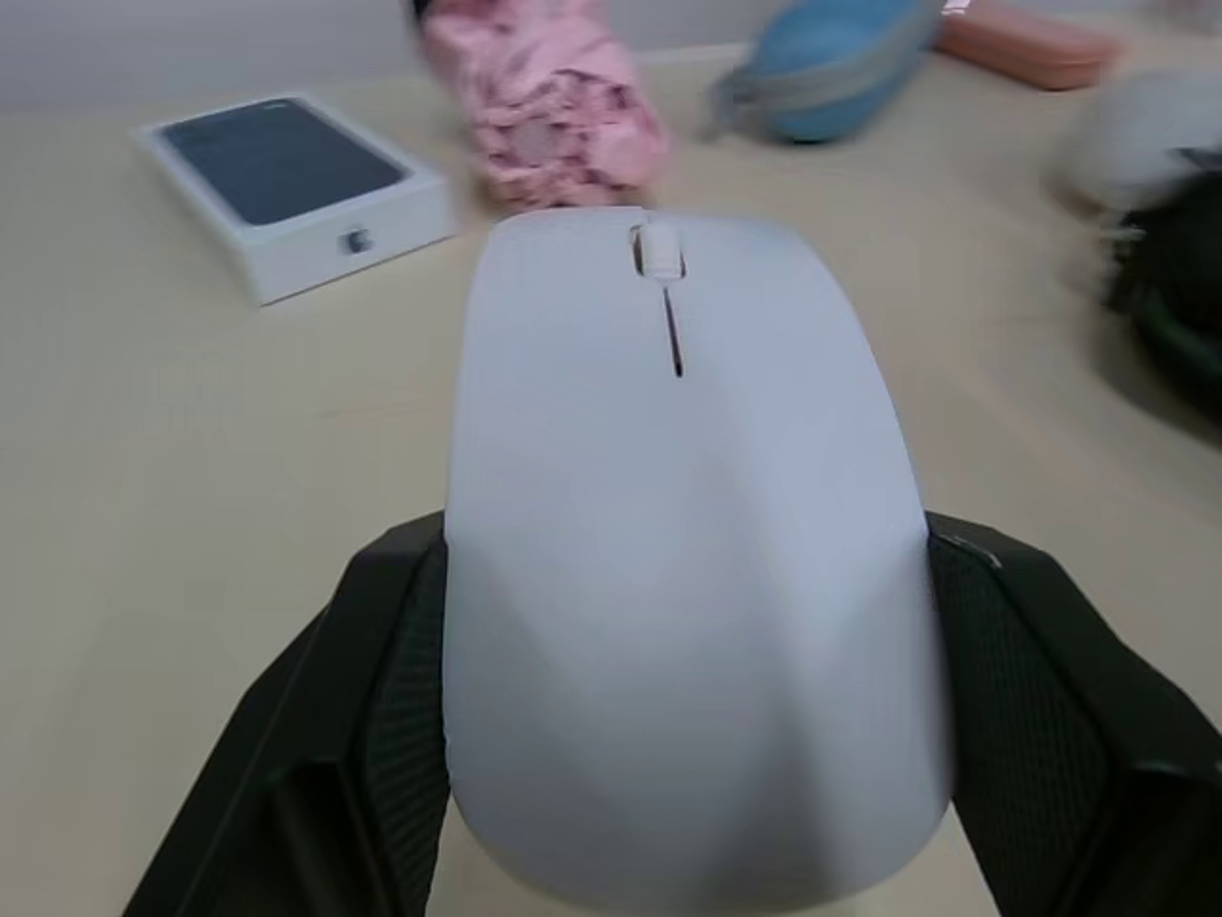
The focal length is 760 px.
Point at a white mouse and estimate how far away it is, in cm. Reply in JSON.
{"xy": [697, 692], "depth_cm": 7.0}
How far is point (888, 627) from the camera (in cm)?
7.5
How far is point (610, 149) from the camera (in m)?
0.327
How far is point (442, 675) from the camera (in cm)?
7.4
